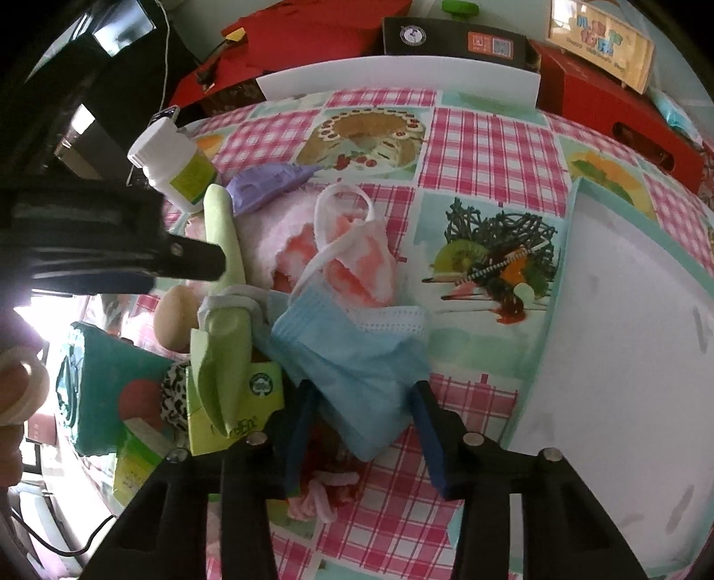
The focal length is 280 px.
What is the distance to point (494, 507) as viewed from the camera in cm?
4.8

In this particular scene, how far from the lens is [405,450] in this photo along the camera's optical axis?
12.6cm

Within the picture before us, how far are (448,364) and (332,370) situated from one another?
0.204 ft

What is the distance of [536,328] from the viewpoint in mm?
132

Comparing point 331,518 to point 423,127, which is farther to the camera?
point 423,127

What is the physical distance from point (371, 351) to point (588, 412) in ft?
0.419

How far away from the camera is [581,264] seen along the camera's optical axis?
13.3 cm

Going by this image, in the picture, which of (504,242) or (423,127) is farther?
(423,127)

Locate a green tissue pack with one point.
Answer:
(250, 402)

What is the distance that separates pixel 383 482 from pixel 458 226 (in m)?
0.158

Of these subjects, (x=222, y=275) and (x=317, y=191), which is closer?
(x=222, y=275)

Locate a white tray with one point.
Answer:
(625,312)

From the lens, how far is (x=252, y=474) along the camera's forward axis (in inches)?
2.38

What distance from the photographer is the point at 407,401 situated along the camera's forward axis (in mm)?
116

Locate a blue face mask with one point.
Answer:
(353, 357)

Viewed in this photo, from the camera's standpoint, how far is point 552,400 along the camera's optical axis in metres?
0.114

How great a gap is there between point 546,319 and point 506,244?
0.053 m

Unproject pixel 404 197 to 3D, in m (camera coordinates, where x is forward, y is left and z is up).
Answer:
(0.179, -0.030, 0.082)

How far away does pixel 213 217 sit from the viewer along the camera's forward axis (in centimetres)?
15.3

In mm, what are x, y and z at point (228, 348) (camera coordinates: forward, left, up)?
(105, 56, -14)
